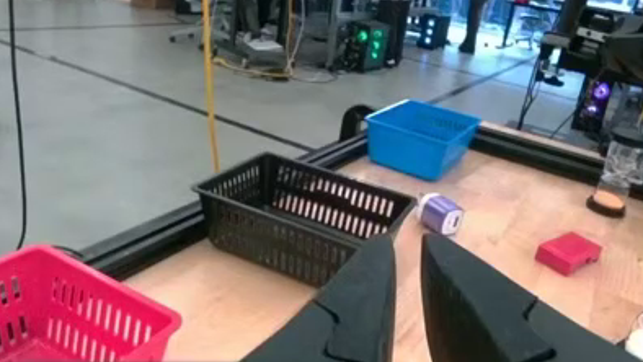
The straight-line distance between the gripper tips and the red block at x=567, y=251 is 42.5 cm.
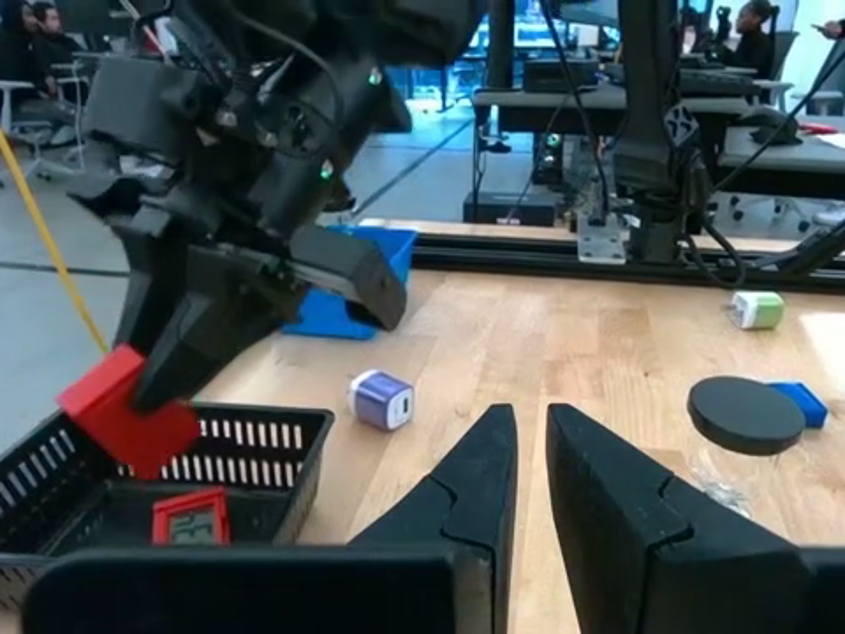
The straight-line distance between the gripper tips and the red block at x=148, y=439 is 22.1 cm.
